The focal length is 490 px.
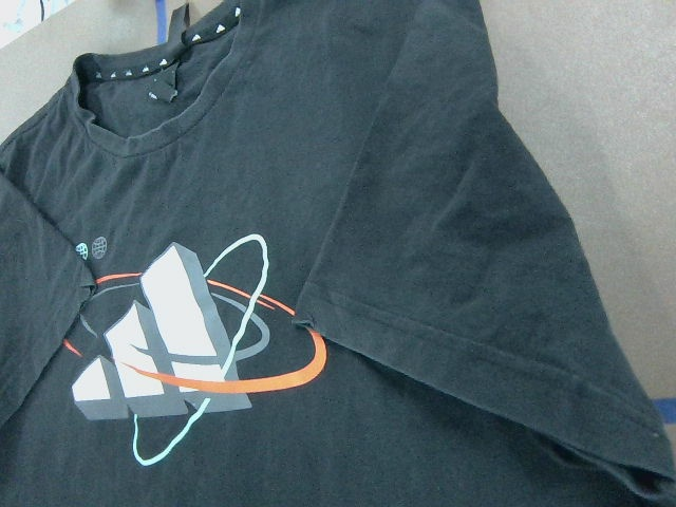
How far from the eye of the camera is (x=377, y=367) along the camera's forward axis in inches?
9.96

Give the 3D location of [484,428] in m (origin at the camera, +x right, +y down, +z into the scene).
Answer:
(0.066, 0.081, 0.223)

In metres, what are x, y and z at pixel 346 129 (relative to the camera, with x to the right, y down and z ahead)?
(0.005, -0.074, 0.293)

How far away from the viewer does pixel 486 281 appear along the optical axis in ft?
0.719

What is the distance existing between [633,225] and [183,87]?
0.313 m

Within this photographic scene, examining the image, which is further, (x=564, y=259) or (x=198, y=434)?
(x=198, y=434)

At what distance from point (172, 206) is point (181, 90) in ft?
0.303

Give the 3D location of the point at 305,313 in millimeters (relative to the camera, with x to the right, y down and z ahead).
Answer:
(-19, 35, 275)

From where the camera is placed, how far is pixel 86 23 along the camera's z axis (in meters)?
0.454

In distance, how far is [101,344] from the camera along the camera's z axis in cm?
35.7

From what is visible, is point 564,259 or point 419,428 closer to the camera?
point 564,259

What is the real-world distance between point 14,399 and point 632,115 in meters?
0.464

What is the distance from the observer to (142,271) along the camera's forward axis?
0.352 meters

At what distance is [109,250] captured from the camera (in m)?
0.373

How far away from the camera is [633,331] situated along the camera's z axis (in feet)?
0.682

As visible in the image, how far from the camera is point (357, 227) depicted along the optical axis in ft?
0.876

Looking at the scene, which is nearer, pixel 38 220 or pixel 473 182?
pixel 473 182

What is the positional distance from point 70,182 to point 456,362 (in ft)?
1.181

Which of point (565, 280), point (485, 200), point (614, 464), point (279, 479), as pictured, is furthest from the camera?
point (279, 479)

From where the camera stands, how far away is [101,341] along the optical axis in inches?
14.09

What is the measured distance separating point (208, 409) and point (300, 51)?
0.779 ft

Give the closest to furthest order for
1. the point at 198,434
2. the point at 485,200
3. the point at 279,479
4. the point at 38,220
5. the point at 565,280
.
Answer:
the point at 565,280 → the point at 485,200 → the point at 279,479 → the point at 198,434 → the point at 38,220

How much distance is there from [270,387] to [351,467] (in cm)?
6.5
